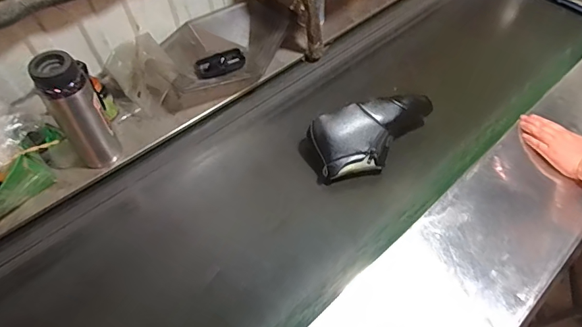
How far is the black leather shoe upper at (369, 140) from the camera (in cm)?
91.1
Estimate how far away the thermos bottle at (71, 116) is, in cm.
83.6
